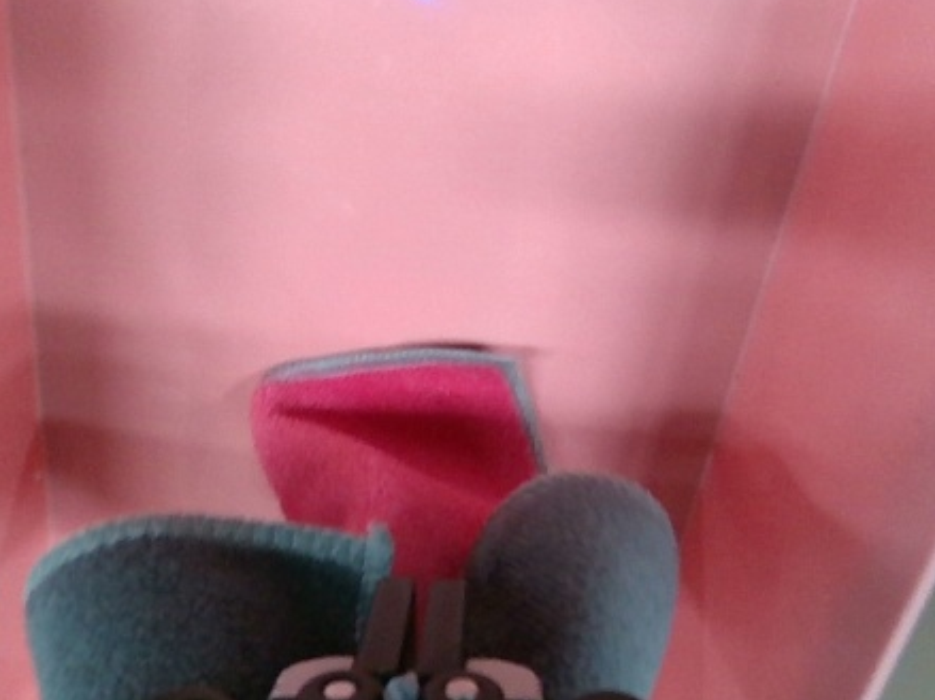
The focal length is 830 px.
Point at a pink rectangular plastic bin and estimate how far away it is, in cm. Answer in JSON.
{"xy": [742, 120], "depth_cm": 23.1}
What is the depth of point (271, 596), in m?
0.159
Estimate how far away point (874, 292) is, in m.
0.201
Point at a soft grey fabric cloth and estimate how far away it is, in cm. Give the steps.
Pixel: (150, 605)
Edge pixels: (31, 639), (378, 582)
Size in pixels = √((378 - 31)² + (639 - 582)²) = 352 px
Real size ≈ 6.7 cm
Distance = focal length × real size / size in pixels = 830 × 6.7 / 352 = 15.8 cm
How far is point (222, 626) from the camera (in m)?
0.156
